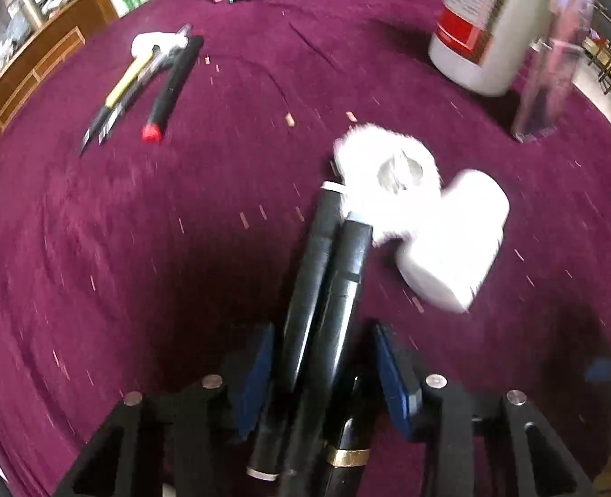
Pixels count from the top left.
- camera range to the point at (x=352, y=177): 0.122 m
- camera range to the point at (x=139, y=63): 0.184 m
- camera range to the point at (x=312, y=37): 0.194 m
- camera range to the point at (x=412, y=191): 0.115 m
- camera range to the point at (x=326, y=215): 0.122 m
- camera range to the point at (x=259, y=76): 0.179 m
